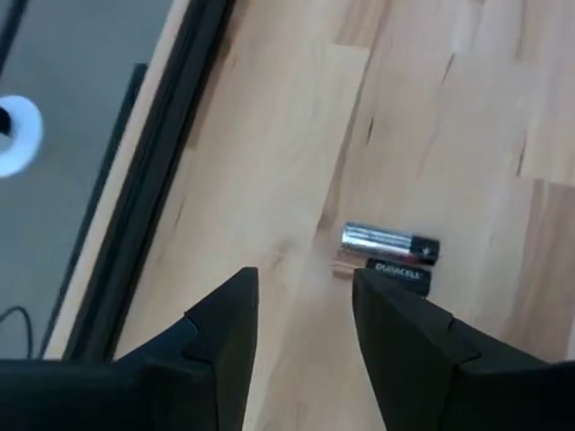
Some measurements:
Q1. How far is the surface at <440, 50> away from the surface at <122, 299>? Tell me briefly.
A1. roughly 9.2 inches

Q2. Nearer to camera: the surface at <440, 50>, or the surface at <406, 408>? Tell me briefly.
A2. the surface at <406, 408>

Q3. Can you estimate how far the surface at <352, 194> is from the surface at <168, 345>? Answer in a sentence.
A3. That's roughly 6.6 inches.

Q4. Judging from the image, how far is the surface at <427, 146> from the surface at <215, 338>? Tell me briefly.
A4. Roughly 7.2 inches.

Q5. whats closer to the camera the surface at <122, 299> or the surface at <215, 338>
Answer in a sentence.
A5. The surface at <215, 338> is nearer.

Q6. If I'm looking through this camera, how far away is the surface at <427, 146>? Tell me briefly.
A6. Close to 8.5 inches.

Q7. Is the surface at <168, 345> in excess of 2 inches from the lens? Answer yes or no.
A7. yes

